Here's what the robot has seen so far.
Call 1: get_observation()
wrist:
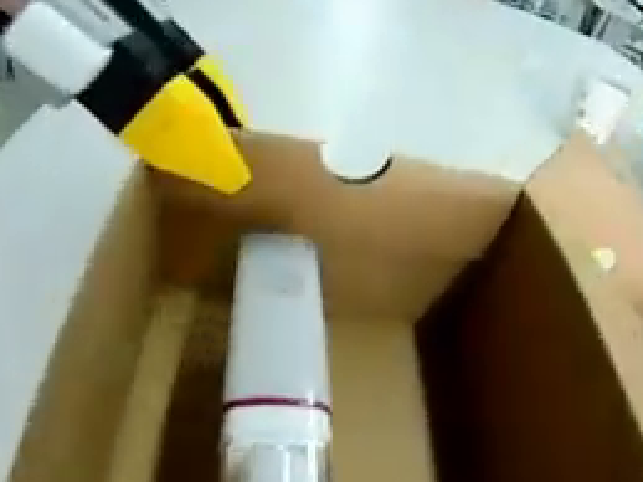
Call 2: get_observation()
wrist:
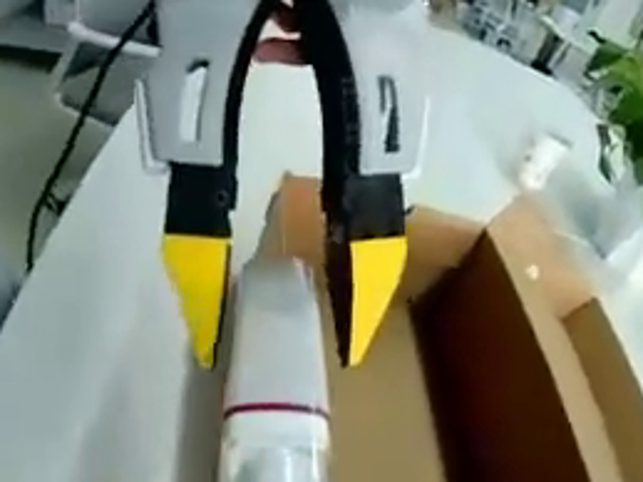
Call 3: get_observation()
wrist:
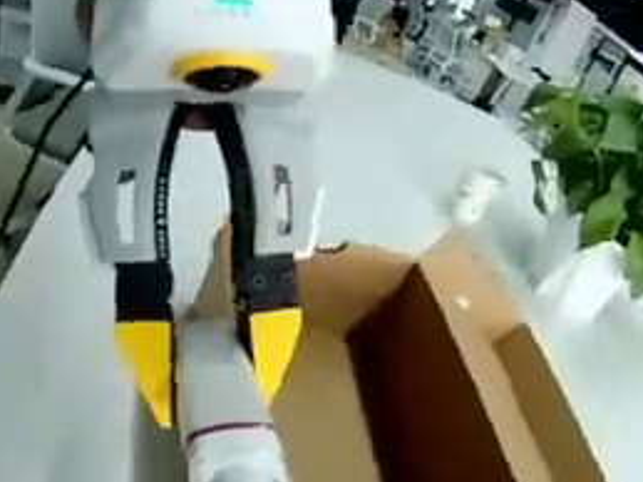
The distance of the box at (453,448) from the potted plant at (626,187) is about 431 mm.
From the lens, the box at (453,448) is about 301 mm away.
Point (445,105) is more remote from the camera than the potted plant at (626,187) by 1011 mm.
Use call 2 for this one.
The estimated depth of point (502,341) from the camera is 317 mm.
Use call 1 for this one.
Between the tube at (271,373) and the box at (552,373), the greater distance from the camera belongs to the box.
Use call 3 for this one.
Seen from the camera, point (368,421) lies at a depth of 362 mm.
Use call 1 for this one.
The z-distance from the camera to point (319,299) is 167 mm.
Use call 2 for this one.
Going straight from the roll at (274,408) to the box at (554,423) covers 197 mm.
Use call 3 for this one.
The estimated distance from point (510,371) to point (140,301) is 376 mm.
